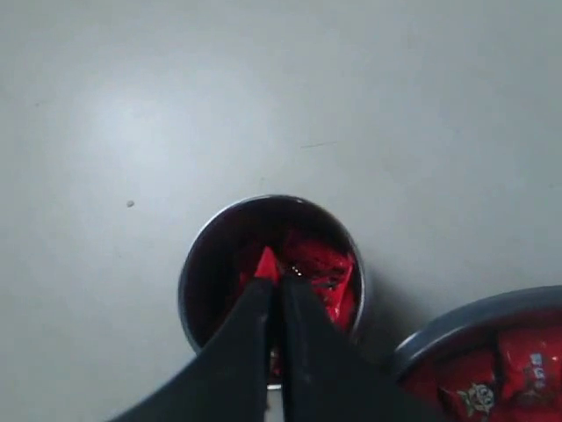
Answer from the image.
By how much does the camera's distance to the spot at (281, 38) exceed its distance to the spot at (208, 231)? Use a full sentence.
The spot at (281, 38) is more remote from the camera than the spot at (208, 231) by 11 cm.
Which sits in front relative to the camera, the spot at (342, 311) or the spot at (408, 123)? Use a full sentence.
Comparing the spot at (342, 311) with the spot at (408, 123), the nearer to the camera is the spot at (342, 311).
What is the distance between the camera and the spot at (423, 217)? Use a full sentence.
The picture puts the spot at (423, 217) at a depth of 22 cm.
